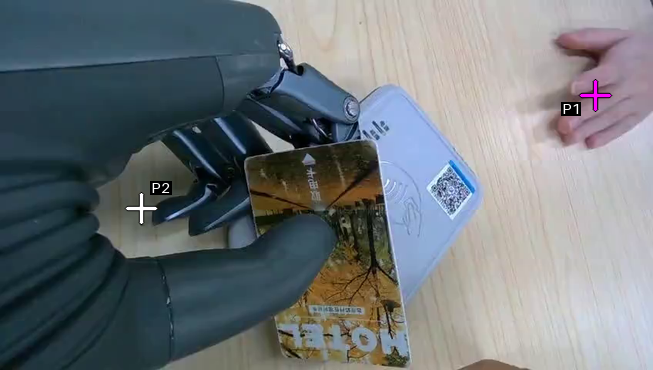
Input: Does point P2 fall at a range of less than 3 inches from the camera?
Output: nope
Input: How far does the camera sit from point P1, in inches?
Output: ~10.3 inches
